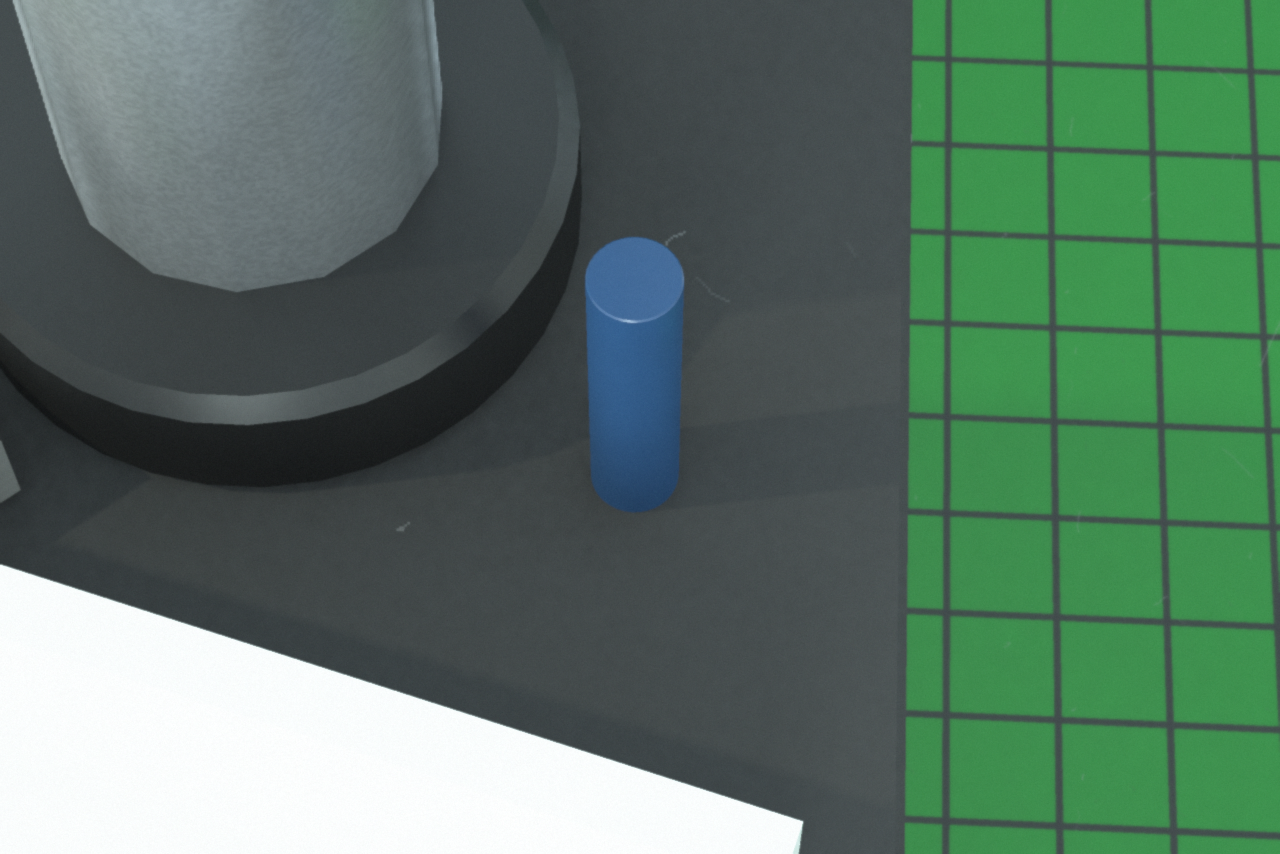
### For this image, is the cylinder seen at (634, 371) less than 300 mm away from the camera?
nope

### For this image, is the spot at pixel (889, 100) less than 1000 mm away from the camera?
yep

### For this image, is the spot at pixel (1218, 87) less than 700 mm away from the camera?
nope

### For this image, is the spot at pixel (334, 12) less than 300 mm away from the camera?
nope

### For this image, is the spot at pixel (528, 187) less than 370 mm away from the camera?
nope

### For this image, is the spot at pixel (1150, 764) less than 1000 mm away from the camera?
nope

